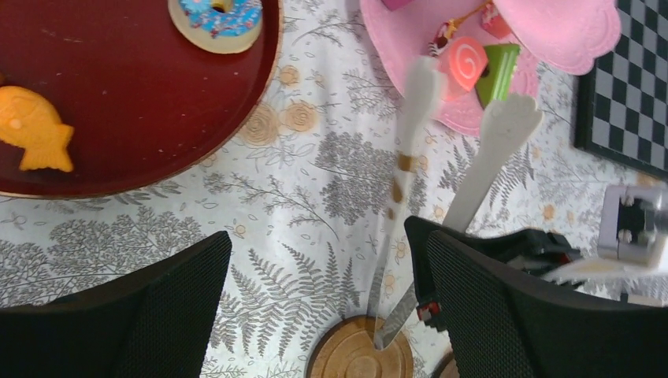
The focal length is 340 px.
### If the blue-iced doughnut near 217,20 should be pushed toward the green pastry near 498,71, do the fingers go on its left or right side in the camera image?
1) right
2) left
2)

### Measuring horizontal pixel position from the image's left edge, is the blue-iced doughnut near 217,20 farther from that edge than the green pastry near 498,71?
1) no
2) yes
1)

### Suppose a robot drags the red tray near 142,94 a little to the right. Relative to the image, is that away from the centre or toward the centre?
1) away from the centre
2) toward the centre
2)

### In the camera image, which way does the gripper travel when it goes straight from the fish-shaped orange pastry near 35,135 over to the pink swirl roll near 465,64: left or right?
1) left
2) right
2)

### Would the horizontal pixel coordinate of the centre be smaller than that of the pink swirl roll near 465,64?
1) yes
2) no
1)

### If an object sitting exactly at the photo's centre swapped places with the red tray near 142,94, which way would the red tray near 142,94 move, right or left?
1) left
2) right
2)

